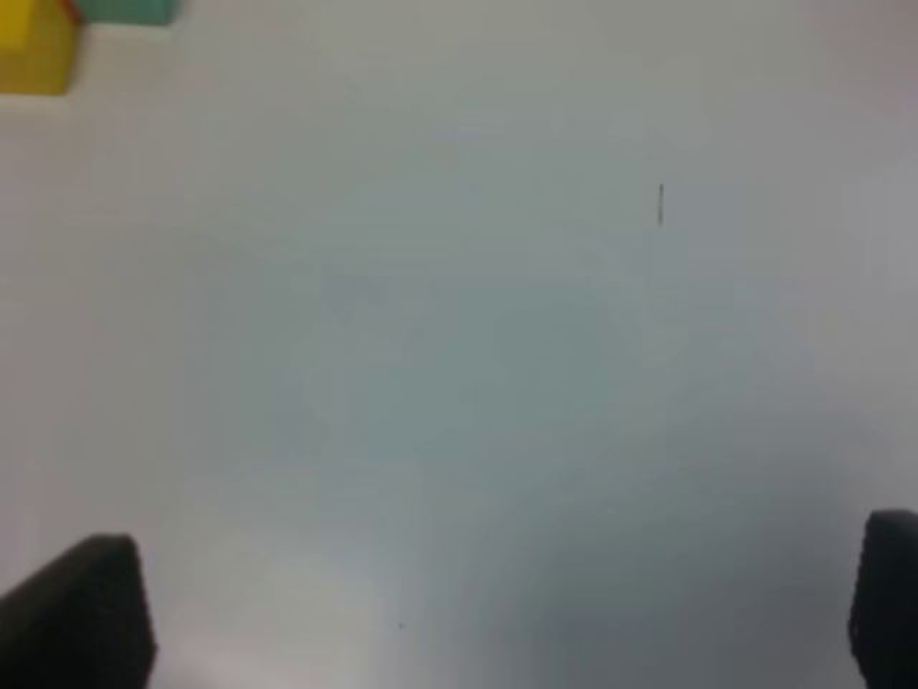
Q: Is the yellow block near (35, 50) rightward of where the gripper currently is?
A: nope
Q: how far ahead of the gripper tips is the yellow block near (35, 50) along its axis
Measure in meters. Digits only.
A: 0.309
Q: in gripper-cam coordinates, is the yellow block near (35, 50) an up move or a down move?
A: up
